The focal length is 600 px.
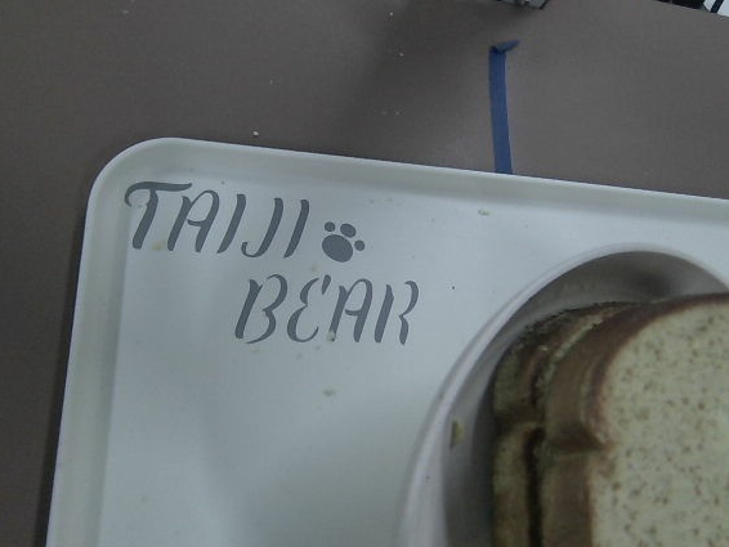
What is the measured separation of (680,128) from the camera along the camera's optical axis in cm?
36.1

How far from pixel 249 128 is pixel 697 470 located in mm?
226

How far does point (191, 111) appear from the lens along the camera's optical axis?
0.911 ft

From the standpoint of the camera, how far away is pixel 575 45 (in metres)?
0.357

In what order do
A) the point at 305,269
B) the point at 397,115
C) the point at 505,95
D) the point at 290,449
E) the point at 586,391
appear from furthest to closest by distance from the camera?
the point at 505,95, the point at 397,115, the point at 305,269, the point at 290,449, the point at 586,391

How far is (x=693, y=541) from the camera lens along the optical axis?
0.138 meters

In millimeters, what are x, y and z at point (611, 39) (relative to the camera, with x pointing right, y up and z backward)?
(149, 142, -367)

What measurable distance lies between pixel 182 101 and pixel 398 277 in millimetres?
130

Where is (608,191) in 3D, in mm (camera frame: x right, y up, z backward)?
(129, 44, -320)

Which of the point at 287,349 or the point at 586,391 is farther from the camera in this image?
the point at 287,349

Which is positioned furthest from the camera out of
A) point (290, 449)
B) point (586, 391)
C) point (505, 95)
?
point (505, 95)

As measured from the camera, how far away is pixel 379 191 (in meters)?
0.290

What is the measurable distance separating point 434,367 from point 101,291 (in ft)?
0.481

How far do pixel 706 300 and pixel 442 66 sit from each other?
21.6 cm

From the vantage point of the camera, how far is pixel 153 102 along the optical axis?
0.898ft

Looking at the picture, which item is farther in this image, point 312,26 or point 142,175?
point 312,26

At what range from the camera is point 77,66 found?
0.269 m

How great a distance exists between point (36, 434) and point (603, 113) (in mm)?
327

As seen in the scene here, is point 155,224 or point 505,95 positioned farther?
point 505,95

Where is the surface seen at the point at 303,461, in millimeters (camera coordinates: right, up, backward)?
(-25, -78, -246)

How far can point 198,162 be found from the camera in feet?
0.874

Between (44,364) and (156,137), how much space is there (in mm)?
109

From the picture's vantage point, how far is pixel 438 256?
29.0cm
